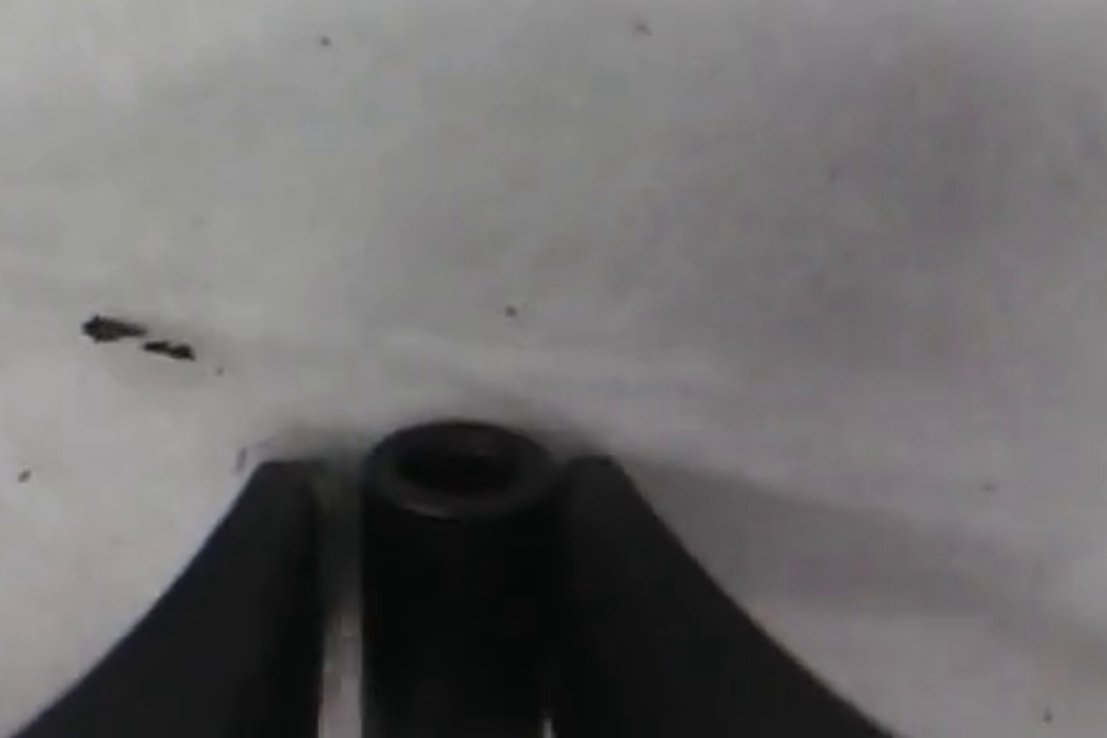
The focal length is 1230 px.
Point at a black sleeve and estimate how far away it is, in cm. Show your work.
Pixel: (456, 640)
Opposite edges: (362, 621), (544, 637)
Span in pixels = √((544 − 362)² + (637 − 621)²) = 183 px
Real span ≈ 1.7 cm
Depth = focal length × real span / span in pixels = 1230 × 1.7 / 183 = 11.4 cm
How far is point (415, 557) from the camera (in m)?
0.11
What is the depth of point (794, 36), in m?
0.11
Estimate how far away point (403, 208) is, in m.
0.12
